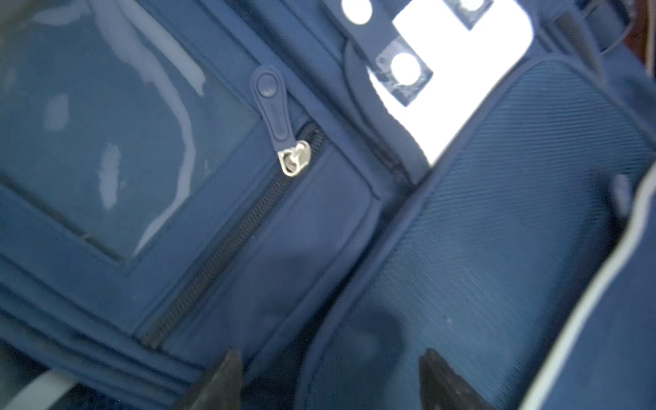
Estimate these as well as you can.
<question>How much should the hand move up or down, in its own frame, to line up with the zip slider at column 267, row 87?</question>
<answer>Up 0.088 metres</answer>
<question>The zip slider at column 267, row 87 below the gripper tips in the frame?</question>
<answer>No</answer>
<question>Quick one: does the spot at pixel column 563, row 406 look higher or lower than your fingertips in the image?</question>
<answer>Lower</answer>
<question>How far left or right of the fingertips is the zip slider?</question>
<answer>Left 0.026 metres</answer>
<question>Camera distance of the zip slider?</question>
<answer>~0.103 metres</answer>
